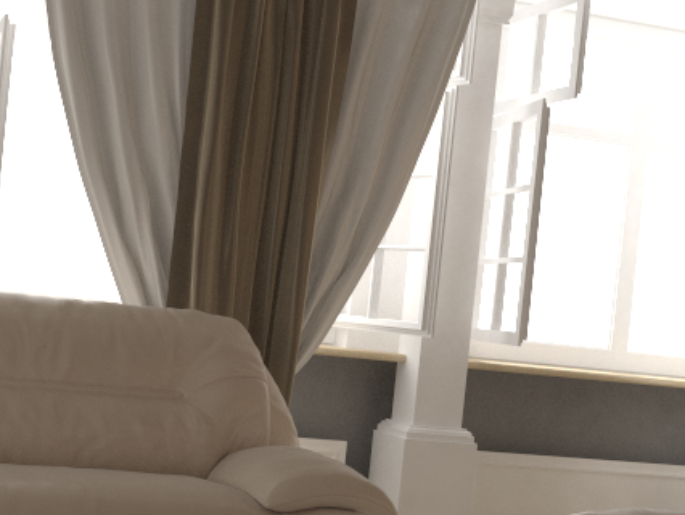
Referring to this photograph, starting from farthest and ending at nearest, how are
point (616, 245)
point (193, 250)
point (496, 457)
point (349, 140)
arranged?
point (616, 245) → point (496, 457) → point (349, 140) → point (193, 250)

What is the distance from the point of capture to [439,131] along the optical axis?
5.22 metres

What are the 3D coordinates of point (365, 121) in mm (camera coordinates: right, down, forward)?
(77, -465, 4943)

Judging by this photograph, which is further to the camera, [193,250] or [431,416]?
[431,416]

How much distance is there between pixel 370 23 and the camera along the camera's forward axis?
490 cm

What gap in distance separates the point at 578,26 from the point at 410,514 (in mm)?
1910

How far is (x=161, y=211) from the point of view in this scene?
4.69 metres

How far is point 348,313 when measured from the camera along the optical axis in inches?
224

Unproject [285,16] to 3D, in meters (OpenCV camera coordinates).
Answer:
(-0.19, -0.80, 4.76)

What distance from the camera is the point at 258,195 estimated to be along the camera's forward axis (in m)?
4.73

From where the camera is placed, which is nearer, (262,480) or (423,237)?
(262,480)

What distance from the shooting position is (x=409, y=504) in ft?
17.4

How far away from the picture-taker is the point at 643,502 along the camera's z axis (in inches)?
237

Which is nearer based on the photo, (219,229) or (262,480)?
(262,480)

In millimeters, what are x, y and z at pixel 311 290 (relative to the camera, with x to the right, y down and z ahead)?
(-108, 113, 4849)

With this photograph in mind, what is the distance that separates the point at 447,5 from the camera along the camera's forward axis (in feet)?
16.6

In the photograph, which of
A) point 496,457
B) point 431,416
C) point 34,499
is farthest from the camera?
point 496,457

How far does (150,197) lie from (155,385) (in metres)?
1.00

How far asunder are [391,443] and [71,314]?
187cm

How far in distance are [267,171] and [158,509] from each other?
1.73 m

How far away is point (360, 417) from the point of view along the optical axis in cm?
569

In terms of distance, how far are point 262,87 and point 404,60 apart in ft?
1.75

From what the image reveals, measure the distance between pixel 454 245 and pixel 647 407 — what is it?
1332 mm
